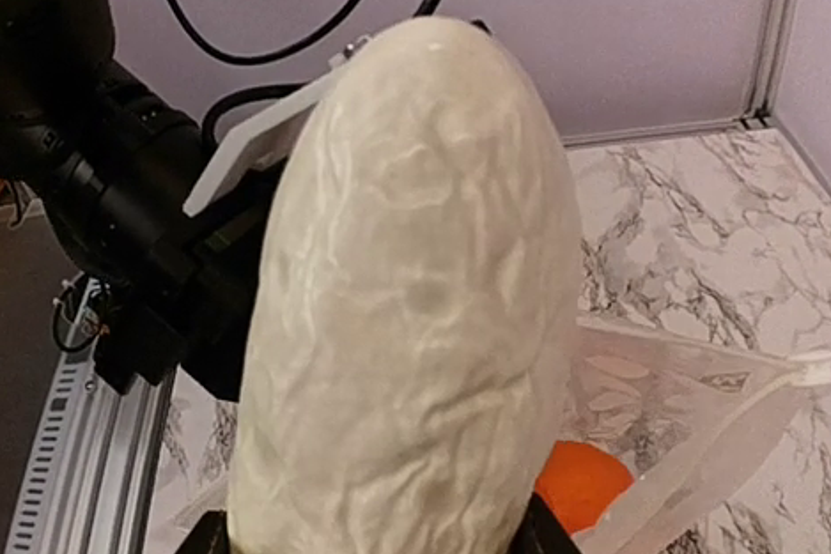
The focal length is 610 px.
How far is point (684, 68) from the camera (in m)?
0.681
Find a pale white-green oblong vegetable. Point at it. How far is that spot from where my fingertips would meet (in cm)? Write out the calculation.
Where the fingertips would meet: at (357, 536), depth: about 9.4 cm
Pale white-green oblong vegetable: at (410, 347), depth: about 7.5 cm
Forward = object depth - fingertip depth = 7.5 - 9.4 = -1.9 cm
Right of the fingertips: about 0.6 cm
Down from the fingertips: about -3.7 cm
Straight-line distance = sqrt(forward^2 + right^2 + down^2) = sqrt((-1.9)^2 + 0.6^2 + (-3.7)^2) = 4.2 cm
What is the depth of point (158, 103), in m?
0.205
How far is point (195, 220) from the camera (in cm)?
17.0
